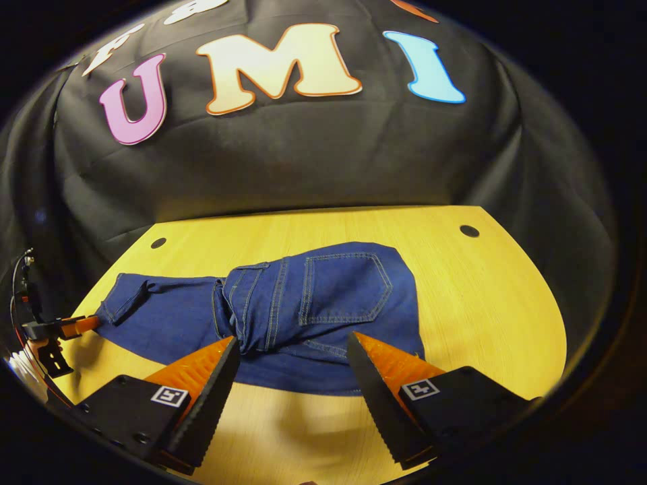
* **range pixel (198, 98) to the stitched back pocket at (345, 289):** 22.5 inches
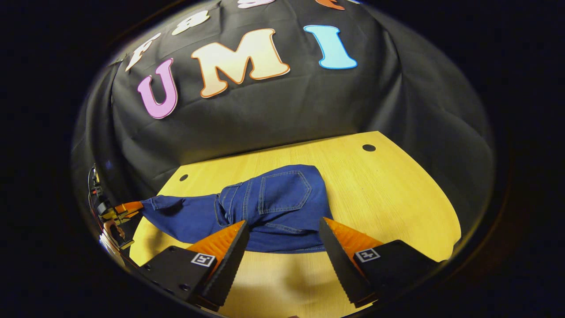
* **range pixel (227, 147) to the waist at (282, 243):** 21.5 inches
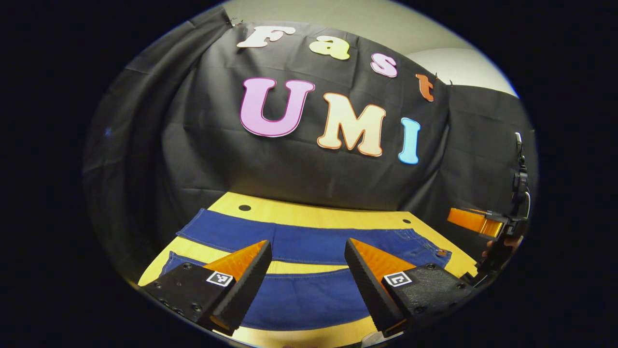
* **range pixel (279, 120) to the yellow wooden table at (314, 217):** 18.3 inches
